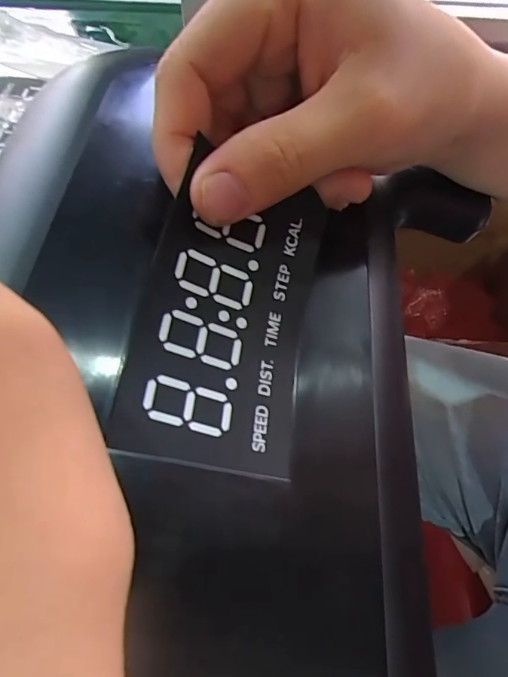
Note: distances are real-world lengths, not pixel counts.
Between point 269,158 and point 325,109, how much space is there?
0.021m

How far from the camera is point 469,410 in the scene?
376 millimetres

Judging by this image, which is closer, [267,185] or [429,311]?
[267,185]

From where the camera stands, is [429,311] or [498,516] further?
[429,311]

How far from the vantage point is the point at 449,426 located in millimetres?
378

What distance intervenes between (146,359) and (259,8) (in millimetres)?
99

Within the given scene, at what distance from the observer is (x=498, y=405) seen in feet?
1.222

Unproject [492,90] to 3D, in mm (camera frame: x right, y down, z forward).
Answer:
(79, -82, 149)

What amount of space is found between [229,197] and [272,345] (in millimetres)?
46

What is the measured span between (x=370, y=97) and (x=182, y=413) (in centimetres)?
10.1

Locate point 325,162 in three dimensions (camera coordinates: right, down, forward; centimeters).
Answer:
(2.1, -5.1, 13.0)

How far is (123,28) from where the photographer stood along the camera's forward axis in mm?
310

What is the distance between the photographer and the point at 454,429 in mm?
376

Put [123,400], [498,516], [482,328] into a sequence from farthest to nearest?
[482,328] → [498,516] → [123,400]

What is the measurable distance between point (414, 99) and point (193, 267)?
80mm

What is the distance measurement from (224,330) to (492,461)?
0.320 m

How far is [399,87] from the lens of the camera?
0.412 ft

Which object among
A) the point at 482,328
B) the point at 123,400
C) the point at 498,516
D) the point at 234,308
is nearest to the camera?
the point at 123,400

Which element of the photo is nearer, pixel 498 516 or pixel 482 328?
pixel 498 516

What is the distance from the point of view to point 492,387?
380mm

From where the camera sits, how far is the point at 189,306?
0.131 m

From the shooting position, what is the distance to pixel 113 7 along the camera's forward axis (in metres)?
0.330

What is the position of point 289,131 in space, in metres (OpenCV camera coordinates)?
(0.010, -0.058, 0.124)
